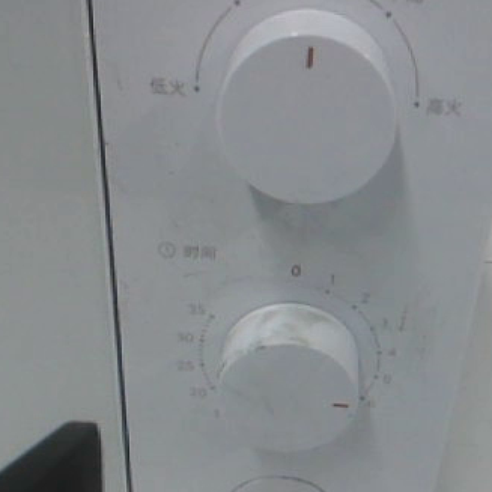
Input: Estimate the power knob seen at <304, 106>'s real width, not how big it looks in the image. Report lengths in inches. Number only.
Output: 1.4
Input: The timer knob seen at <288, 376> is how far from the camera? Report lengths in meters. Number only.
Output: 0.184
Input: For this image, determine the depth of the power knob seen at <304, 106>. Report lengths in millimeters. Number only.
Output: 149
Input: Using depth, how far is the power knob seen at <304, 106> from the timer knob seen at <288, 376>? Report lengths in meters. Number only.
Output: 0.068
